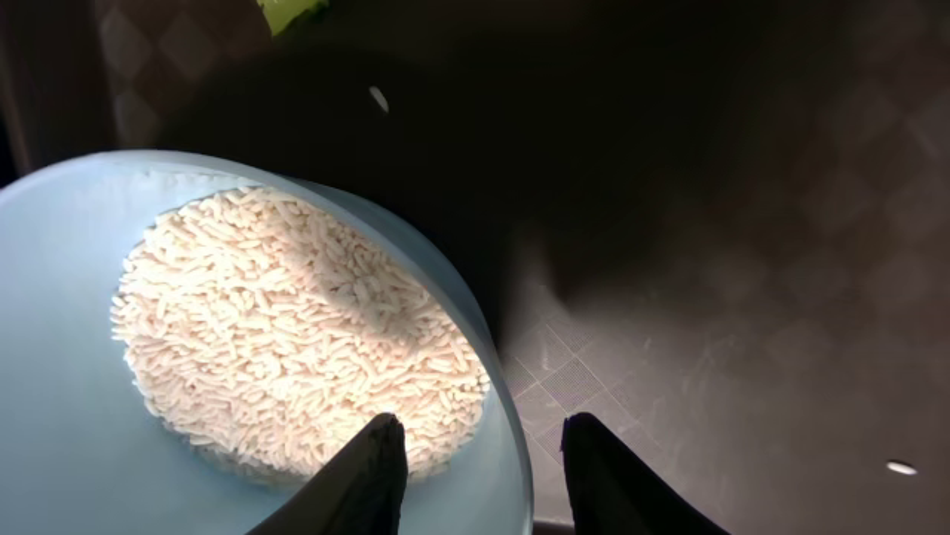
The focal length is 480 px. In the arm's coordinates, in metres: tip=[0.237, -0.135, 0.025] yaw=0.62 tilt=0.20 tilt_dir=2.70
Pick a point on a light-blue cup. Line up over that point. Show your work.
Light-blue cup: at (104, 476)
Spot straight below the gripper: (484, 380)
Offset right in the image ≈ -0.093 m
Offset up in the image ≈ -0.026 m
Image right, in the arm's axes = (cos(yaw), sin(yaw)) = (cos(0.62), sin(0.62)) = (0.814, 0.581)
Image up, in the arm's axes = (-sin(yaw), cos(yaw)) = (-0.581, 0.814)
Move = offset right · image right + offset up · image up = -0.093 · (0.814, 0.581) + (-0.026) · (-0.581, 0.814) = (-0.061, -0.075) m
Goal = tip + move = (0.237, -0.135) + (-0.061, -0.075) = (0.176, -0.210) m
Distance to move = √((-0.061)² + (-0.075)²) = 0.097 m
Lined up already (within 0.02 m)? 0.097 ≥ 0.02, so no
